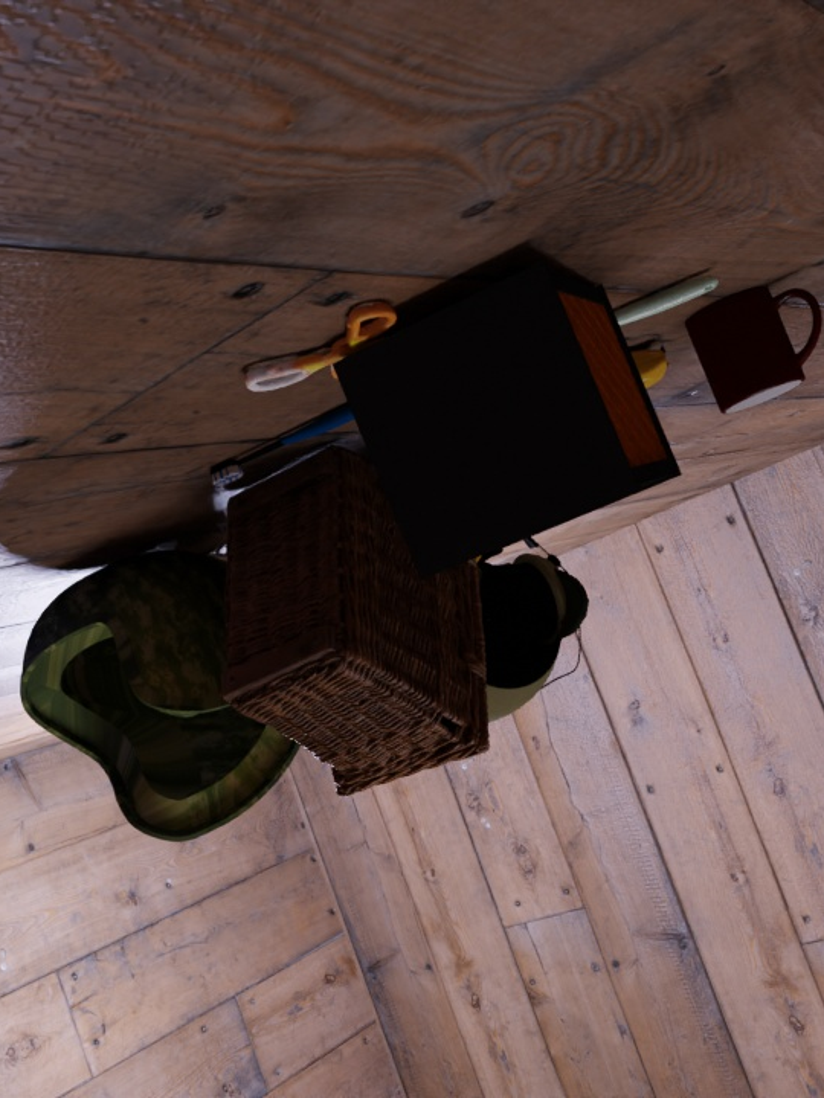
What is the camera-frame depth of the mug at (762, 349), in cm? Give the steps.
Edges: (698, 361), (822, 310)
Actual span parallel to the image plane ~ 11.0 cm
Span in pixels = sqrt((822 - 698)**2 + (361 - 310)**2) = 134 px
Focal length ~ 1400 px
Depth = focal length * actual span / span in pixels = 1400 * 11.0 / 134 = 114.9 cm
